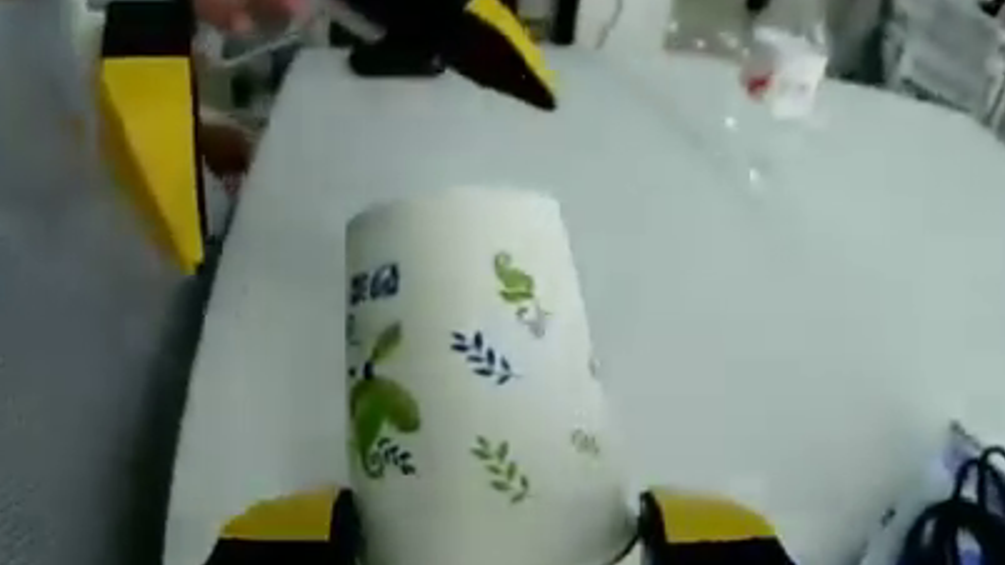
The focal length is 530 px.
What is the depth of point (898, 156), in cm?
46.5
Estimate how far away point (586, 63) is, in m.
0.522
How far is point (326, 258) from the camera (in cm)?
27.4
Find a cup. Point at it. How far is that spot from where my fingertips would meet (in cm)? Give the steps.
Where the fingertips would meet: at (540, 480), depth ≈ 12.8 cm
Cup: at (488, 481), depth ≈ 9.0 cm
Ahead = object depth - fingertip depth = 9.0 - 12.8 = -3.8 cm
Right of the fingertips ≈ -1.3 cm
Down from the fingertips ≈ -1.6 cm
Total distance = √(ahead² + right² + down²) = √((-3.8)² + (-1.3)² + (-1.6)²) = 4.3 cm
